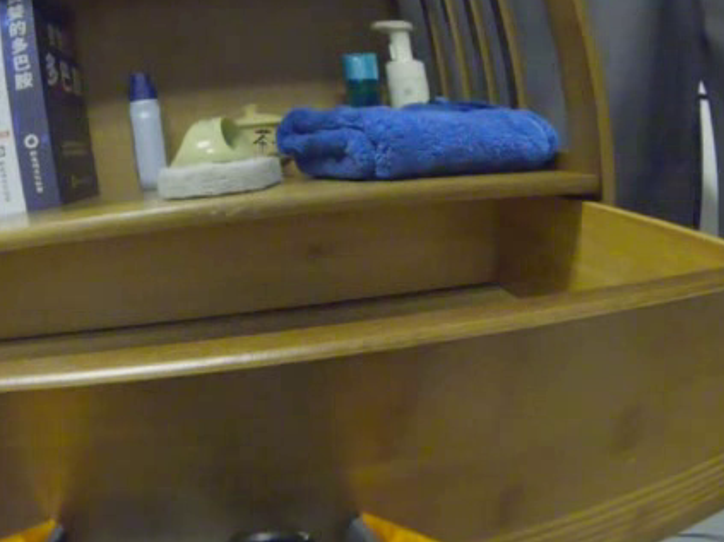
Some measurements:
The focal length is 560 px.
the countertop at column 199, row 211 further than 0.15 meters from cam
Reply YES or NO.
YES.
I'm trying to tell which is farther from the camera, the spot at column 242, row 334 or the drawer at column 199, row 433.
That's the spot at column 242, row 334.
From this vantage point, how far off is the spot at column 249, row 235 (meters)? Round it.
Maybe 0.44 meters.
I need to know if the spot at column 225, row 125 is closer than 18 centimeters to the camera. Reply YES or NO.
NO.
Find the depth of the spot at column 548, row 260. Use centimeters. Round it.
It's roughly 42 centimeters from the lens.
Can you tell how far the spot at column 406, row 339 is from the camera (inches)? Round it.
Roughly 5 inches from the viewpoint.
